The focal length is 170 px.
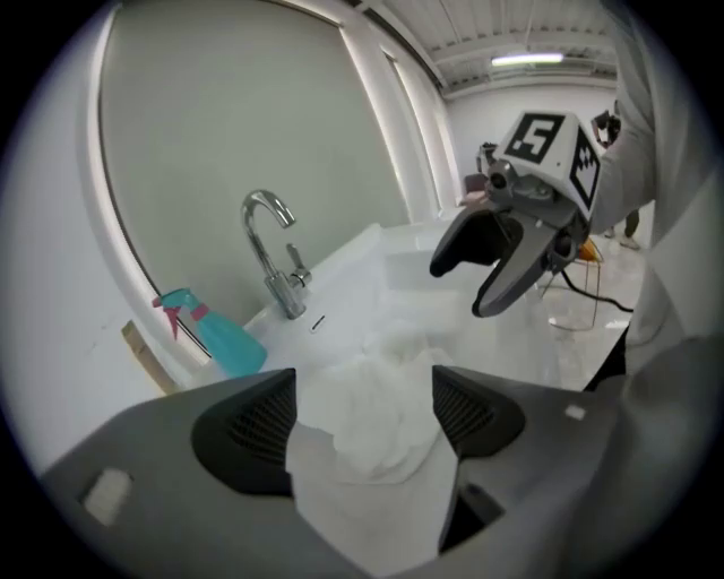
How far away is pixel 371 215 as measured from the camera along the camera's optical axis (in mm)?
906

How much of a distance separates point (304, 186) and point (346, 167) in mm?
290

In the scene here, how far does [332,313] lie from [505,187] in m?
0.35

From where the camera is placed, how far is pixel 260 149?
1.379ft

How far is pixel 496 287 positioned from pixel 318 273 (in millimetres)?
437

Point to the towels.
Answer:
[372, 412]

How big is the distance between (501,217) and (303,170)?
0.68 m

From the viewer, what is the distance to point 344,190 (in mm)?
733

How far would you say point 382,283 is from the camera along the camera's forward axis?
0.52m

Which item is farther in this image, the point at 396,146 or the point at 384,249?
the point at 396,146

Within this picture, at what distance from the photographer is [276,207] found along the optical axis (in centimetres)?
20.5

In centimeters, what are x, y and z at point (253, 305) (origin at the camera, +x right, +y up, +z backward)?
(-34.0, -5.8, -47.0)

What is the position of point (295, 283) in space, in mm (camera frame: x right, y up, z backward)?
(-152, 8, -362)

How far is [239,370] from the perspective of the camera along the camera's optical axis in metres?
0.23

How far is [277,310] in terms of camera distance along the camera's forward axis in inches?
14.48

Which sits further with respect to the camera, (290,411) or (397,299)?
(397,299)

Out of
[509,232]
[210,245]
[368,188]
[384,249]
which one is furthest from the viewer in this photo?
[368,188]

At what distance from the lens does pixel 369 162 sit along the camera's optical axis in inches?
34.12
